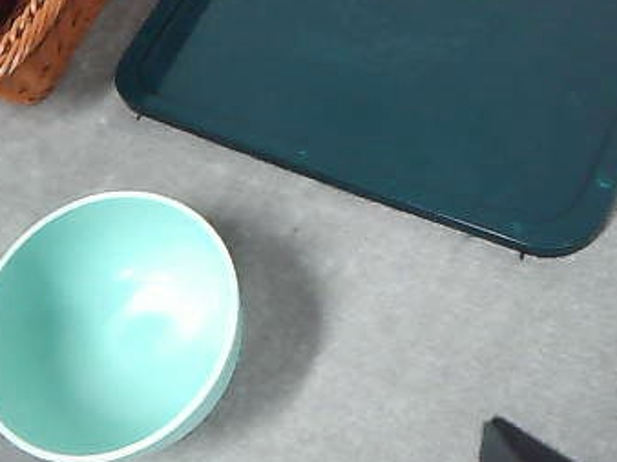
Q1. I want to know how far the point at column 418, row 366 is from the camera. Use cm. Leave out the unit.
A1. 35.7

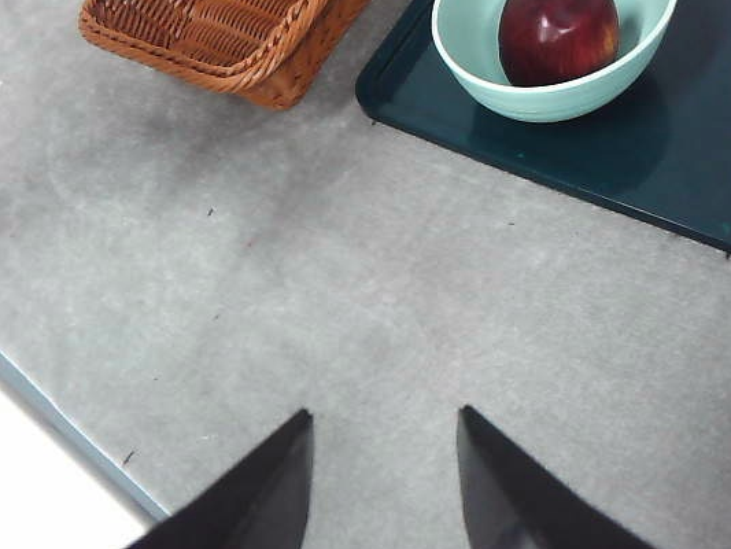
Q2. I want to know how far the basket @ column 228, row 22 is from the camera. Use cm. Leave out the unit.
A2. 47.2

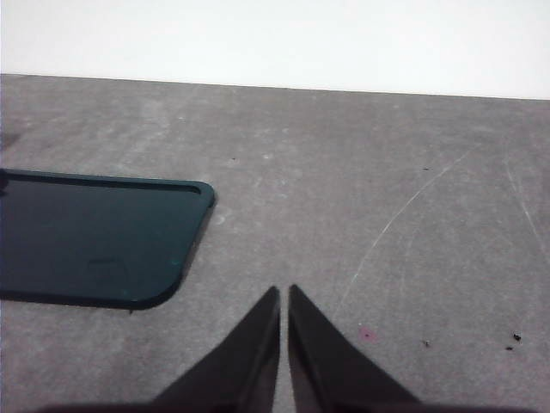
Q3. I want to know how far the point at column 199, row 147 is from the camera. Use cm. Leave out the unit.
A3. 48.1

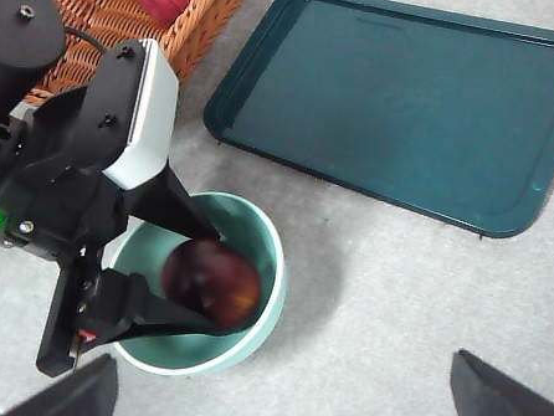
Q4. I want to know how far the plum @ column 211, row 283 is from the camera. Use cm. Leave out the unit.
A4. 32.8

